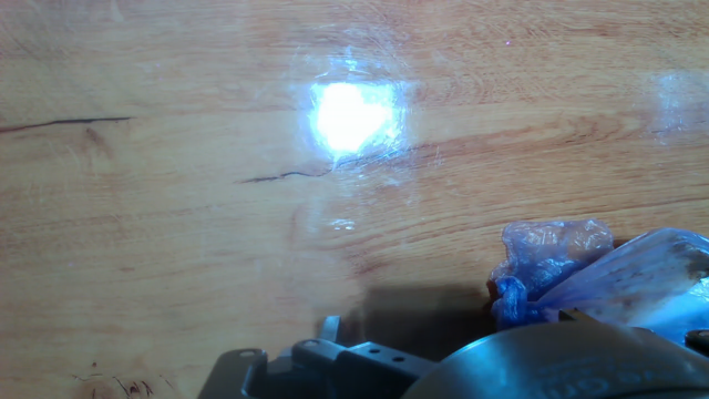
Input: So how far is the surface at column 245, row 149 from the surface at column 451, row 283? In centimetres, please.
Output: 20.8 centimetres
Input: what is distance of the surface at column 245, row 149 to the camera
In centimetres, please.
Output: 42.3 centimetres
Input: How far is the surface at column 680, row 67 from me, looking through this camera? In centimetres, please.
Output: 42.1 centimetres
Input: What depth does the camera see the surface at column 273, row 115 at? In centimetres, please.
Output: 42.2 centimetres
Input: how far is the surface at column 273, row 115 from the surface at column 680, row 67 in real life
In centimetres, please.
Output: 34.4 centimetres
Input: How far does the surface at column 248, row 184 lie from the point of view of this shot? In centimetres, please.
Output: 42.4 centimetres
